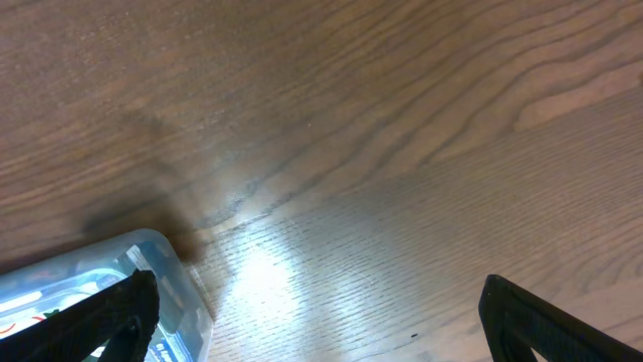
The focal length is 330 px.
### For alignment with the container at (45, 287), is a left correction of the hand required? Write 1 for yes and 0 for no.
1

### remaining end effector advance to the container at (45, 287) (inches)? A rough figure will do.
3 inches

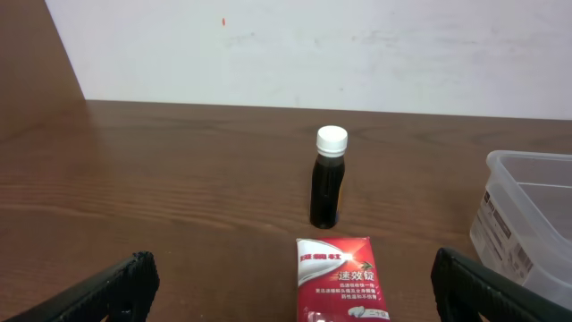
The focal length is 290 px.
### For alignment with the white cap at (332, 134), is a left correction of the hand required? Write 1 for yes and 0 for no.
0

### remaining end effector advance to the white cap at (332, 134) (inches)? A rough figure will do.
8 inches

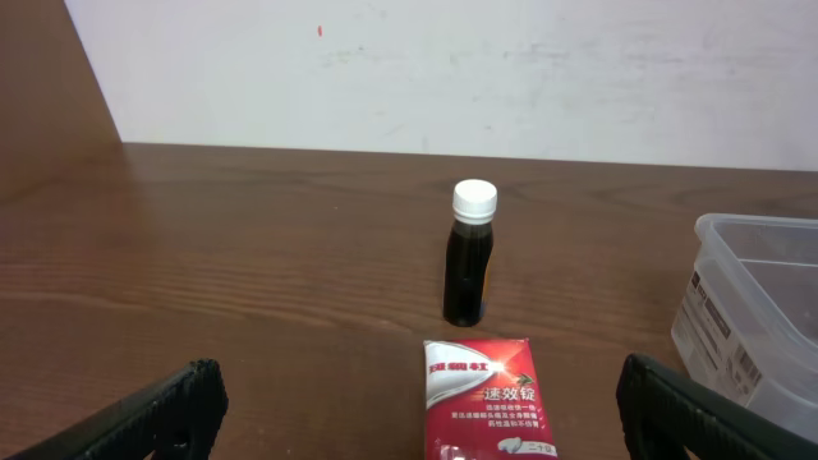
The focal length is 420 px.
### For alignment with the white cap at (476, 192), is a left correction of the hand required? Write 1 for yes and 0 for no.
0

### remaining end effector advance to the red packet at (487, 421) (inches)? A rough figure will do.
3 inches

